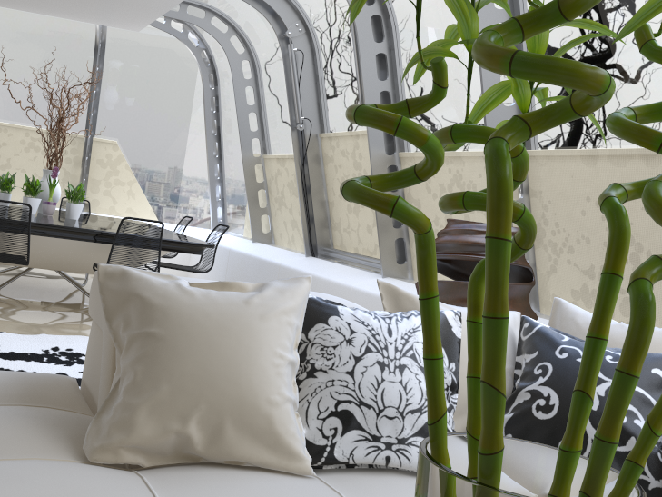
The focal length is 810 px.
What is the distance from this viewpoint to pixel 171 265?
7.77 metres

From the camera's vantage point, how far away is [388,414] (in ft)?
7.15

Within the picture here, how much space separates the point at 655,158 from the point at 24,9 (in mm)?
7072

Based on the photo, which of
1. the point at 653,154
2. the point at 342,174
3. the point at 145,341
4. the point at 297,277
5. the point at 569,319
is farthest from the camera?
the point at 342,174

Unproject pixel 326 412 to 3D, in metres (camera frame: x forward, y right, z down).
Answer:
(2.17, -0.01, 0.44)

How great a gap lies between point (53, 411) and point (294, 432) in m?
0.73

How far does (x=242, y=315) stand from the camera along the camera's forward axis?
212cm

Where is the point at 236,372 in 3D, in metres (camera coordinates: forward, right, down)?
(2.03, -0.24, 0.31)

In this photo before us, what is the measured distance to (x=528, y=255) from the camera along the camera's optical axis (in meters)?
5.17

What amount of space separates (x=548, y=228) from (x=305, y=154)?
10.6 feet

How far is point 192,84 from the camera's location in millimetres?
10444

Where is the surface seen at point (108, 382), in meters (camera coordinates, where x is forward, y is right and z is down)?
(2.33, -0.64, 0.39)

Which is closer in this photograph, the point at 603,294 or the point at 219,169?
the point at 603,294

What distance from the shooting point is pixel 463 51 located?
5528mm

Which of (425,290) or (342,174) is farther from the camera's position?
(342,174)

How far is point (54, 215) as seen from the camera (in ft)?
25.4

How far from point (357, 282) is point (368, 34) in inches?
77.0

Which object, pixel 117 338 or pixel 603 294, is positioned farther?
pixel 117 338

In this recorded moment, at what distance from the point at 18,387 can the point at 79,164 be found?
8.55 metres

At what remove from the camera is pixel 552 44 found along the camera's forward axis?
4738mm

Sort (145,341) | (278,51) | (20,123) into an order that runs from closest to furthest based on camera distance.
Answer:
1. (145,341)
2. (278,51)
3. (20,123)

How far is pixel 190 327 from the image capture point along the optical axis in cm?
206

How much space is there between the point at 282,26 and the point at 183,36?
2.60m
